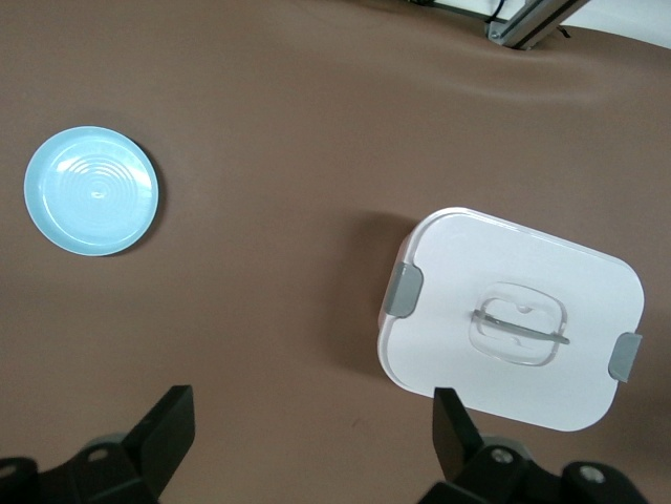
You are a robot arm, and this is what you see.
Kindly provide the distance between pixel 34,187 and pixel 394,424. I need it in mm.
It's about 653mm.
How much distance separates the camera from pixel 34,187 in mm?
It's roughly 578mm from the lens.
please estimate depth for pixel 416,300
I need it in mm.
Roughly 492mm from the viewpoint.
Let me know the depth of pixel 38,80. I need it in mm.
580mm.
Checking: how far is pixel 331,275 from my camera right now in mm?
Around 637mm.
